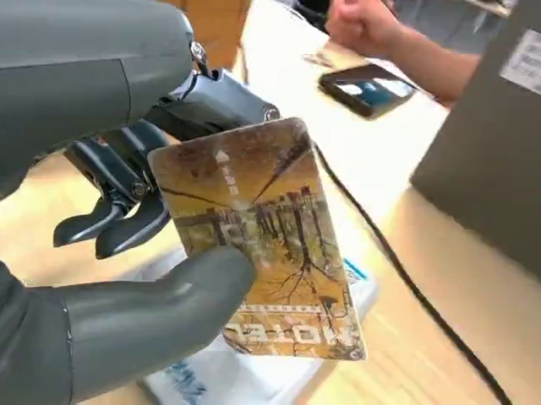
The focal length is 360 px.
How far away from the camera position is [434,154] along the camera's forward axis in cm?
29.6

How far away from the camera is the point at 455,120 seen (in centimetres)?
27.4

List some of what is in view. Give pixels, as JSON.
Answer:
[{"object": "card", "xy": [262, 240]}]

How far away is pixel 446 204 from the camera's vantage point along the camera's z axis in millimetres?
303

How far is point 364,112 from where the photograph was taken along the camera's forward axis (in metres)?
0.400
